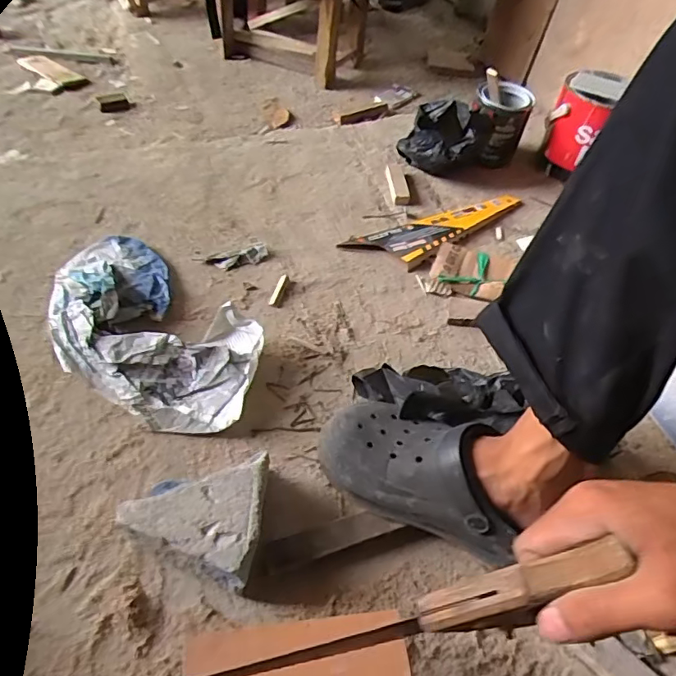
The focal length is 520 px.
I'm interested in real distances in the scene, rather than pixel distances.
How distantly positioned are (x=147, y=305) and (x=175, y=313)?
3.9 cm

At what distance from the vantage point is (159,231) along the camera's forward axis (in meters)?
0.824

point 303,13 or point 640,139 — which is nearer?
point 640,139

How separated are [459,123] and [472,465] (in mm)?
640

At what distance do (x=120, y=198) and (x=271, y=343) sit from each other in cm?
39.3

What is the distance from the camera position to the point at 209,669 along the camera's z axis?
39.5 cm

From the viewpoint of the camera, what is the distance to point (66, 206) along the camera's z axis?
0.849 meters

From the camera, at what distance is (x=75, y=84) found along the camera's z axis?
1.135 m

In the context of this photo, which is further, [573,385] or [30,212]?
[30,212]

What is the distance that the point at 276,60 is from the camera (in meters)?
1.289

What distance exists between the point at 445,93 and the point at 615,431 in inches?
44.04

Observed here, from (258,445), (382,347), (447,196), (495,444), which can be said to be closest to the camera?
(495,444)

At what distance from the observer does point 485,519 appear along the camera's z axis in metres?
0.476

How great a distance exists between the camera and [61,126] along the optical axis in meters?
1.055

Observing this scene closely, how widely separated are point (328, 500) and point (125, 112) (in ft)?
3.057

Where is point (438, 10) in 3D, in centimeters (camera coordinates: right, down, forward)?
(33.1, -108.1, 172.1)

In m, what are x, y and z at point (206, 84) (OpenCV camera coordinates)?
(-0.302, -0.582, 1.197)

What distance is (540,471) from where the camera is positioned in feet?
1.482

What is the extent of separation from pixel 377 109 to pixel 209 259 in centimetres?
62.9

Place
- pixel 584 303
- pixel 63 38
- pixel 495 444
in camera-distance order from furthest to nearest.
1. pixel 63 38
2. pixel 495 444
3. pixel 584 303

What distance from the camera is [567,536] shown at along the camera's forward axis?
0.874 ft

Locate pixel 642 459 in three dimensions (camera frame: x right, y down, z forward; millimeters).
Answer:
(374, 150, 641)
